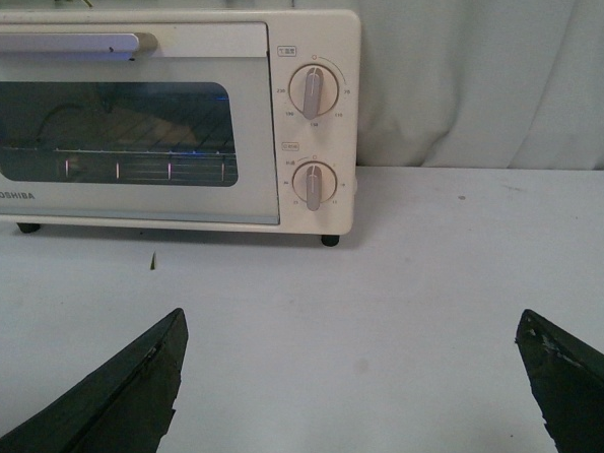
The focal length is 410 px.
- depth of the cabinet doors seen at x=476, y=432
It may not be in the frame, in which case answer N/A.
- N/A
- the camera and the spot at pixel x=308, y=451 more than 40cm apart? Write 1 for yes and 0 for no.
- 0
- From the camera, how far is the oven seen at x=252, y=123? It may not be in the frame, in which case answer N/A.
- Along the camera's viewing axis, the oven seen at x=252, y=123 is 31cm out.
